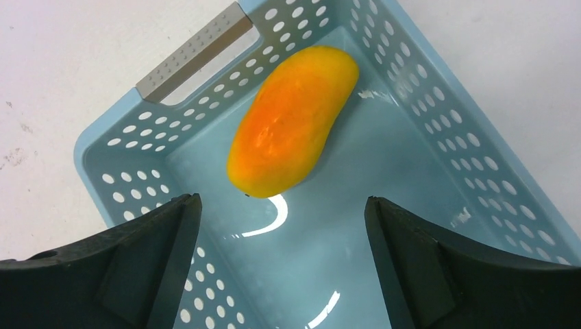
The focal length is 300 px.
real length of the mango at (307, 87)?
A. 7.3 centimeters B. 11.2 centimeters C. 17.3 centimeters
B.
Can you estimate how wide the mango at (307, 87) actually is?
A. 5.5 centimeters B. 9.9 centimeters
A.
Looking at this photo, is the basket at (283, 274) or the mango at (307, 87) farther from where the picture was taken?
A. the basket B. the mango
A.
Between the mango at (307, 87) and the basket at (283, 274), how far is it?
A. 15.2 centimeters B. 3.5 centimeters C. 31.4 centimeters D. 7.3 centimeters
A.
